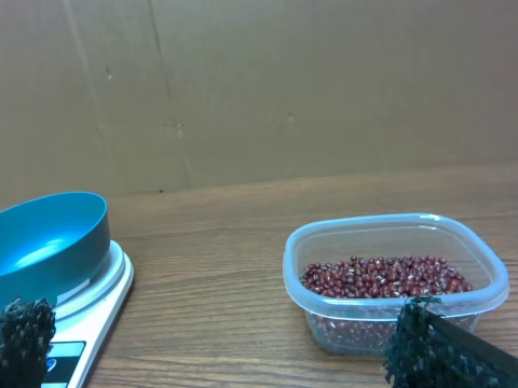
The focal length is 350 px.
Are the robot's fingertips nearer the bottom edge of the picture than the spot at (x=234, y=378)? No.
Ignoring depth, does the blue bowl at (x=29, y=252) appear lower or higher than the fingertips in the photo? The blue bowl at (x=29, y=252) is higher in the photo.
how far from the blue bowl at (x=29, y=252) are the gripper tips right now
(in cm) The separation between the fingertips and the blue bowl at (x=29, y=252) measures 41.3 cm.
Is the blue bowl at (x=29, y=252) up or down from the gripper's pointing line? To aim directly at the blue bowl at (x=29, y=252), the end effector must shift, in its own frame, down.
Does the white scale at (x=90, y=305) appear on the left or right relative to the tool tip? Relative to the gripper, the white scale at (x=90, y=305) is on the left.
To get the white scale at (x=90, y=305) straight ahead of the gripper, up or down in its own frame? In the gripper's frame, the vertical direction toward the white scale at (x=90, y=305) is down.
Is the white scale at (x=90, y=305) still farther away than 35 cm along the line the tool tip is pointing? No.
